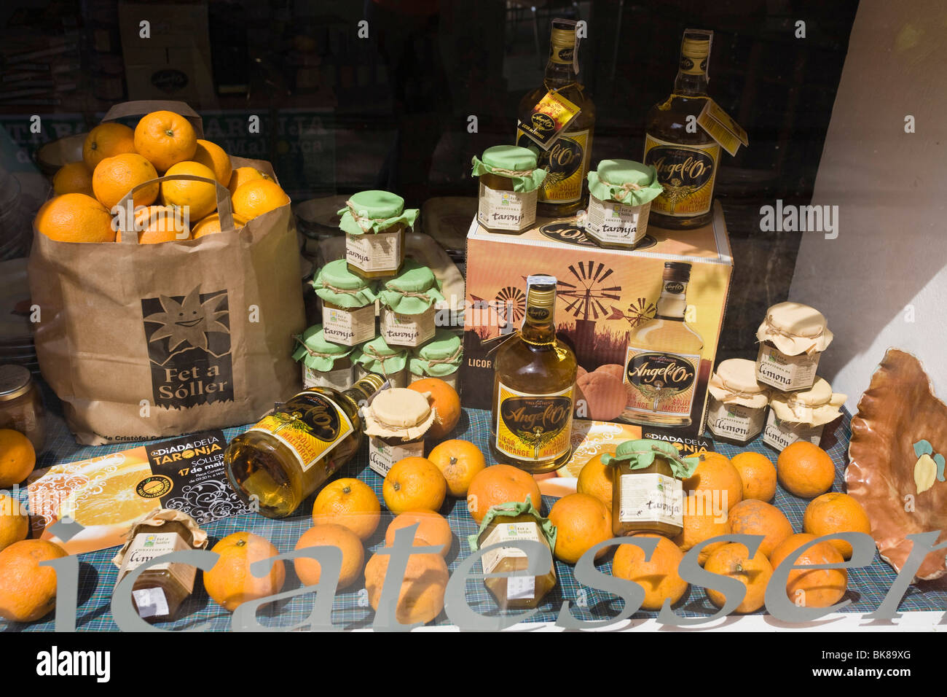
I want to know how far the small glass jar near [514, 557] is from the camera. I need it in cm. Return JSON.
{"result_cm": 110}
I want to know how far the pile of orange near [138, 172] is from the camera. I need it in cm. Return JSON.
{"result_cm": 131}
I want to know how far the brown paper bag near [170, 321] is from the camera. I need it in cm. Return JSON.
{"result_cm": 130}
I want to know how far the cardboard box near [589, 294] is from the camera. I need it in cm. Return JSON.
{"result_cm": 134}
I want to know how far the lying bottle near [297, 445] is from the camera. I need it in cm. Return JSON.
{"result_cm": 123}
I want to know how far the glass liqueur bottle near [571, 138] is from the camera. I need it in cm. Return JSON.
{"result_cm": 136}
